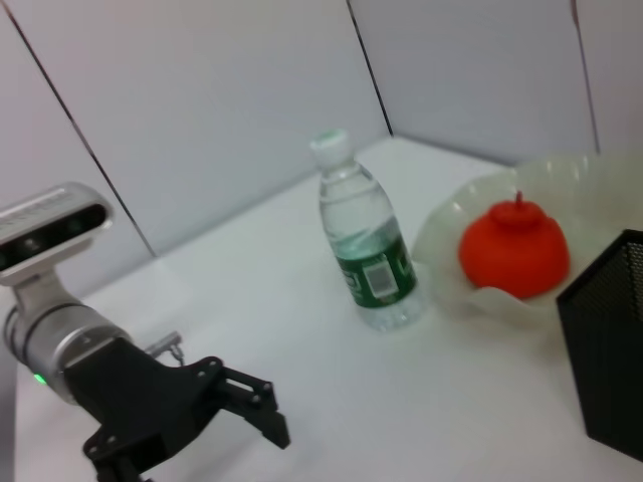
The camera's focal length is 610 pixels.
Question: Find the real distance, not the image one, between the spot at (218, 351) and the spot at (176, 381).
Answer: 23cm

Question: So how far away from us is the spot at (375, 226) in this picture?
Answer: 49cm

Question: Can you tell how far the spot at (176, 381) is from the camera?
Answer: 38cm

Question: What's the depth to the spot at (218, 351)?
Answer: 60cm

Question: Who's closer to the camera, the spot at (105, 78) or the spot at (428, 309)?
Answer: The spot at (428, 309)

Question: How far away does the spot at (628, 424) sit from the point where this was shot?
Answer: 34cm

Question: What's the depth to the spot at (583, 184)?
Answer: 56cm

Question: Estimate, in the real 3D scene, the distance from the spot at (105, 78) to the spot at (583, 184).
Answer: 57cm

